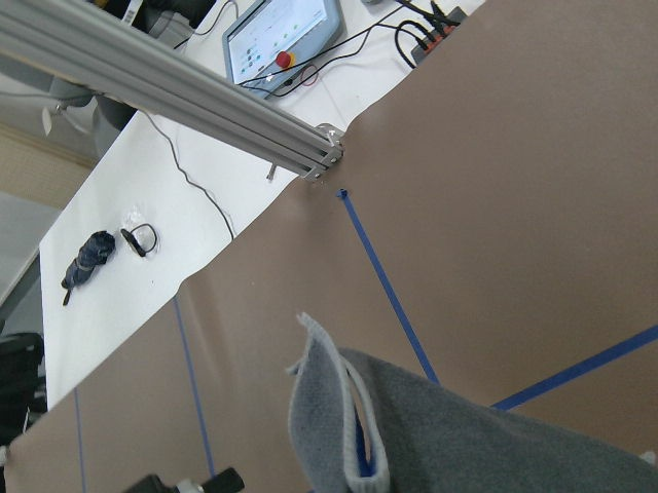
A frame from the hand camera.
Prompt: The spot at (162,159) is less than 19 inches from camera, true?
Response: No.

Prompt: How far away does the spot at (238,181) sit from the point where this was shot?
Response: Approximately 38.6 inches.

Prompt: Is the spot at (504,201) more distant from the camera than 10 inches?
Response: Yes.

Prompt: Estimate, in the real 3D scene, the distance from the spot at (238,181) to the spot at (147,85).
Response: Approximately 20.4 inches.

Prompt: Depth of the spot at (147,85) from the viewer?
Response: Approximately 18.3 inches.

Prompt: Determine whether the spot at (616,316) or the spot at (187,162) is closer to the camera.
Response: The spot at (616,316).

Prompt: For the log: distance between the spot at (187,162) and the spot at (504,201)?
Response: Approximately 32.1 inches.

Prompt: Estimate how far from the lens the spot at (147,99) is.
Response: Approximately 18.7 inches.

